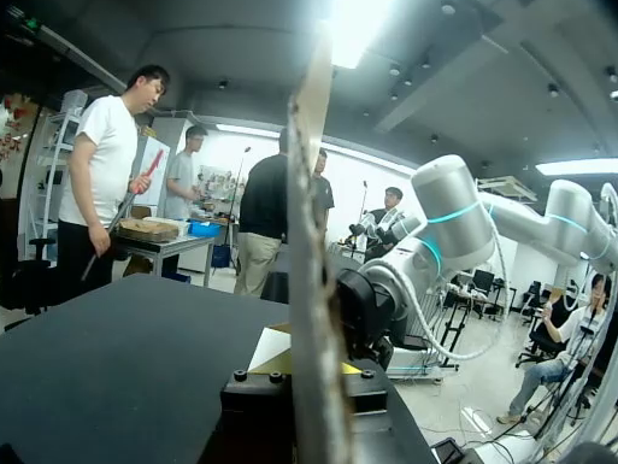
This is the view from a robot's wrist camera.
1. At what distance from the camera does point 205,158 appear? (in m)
That's 4.409m.
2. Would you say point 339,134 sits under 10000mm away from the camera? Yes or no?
Yes
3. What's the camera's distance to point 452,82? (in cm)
213.4cm or so.
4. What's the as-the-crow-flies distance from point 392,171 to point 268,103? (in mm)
2621mm or so.
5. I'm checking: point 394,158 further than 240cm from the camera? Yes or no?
Yes
